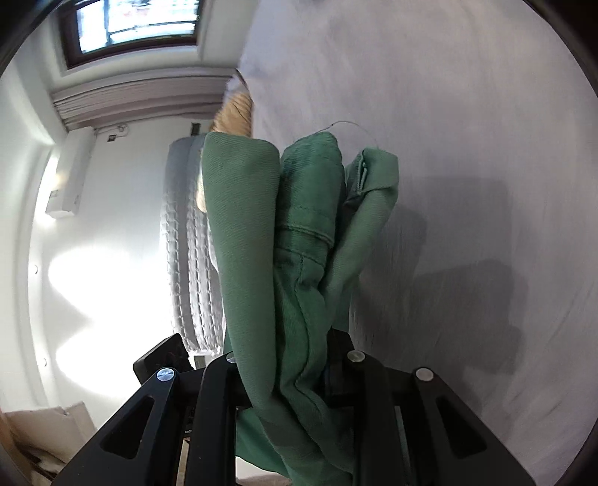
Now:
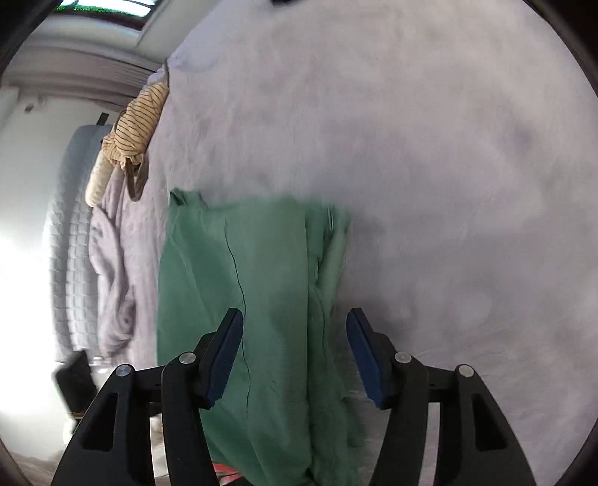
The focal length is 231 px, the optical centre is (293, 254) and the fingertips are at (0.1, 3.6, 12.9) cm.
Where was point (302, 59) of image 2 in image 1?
[372, 61]
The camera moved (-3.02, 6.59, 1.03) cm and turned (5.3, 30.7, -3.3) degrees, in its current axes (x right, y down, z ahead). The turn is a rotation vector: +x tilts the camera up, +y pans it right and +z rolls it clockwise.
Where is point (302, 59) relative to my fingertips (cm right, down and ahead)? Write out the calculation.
Match in image 1: (372, 61)
Lens distortion: too large to triangulate
Depth by eye ≈ 19.1 cm
Right of the camera ≈ 1.0 cm
Down from the camera ≈ -22.3 cm
Offset = (right, down, depth) − fingertips = (1.0, -22.3, 19.1) − (0.1, 3.6, 12.9) = (0.9, -25.9, 6.2) cm
Between the fingers? no
